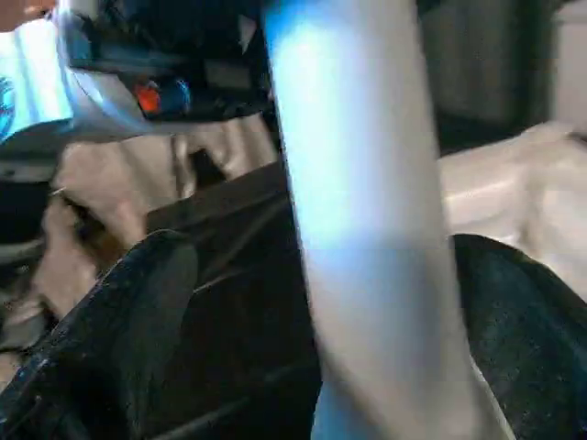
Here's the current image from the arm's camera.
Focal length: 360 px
- larger camera distance the point at (169,163) or the point at (293,289): the point at (169,163)
- the point at (206,277) z-depth: 0.515 m
- estimated 3D distance, the point at (169,163) to the point at (293,289): 0.901 m
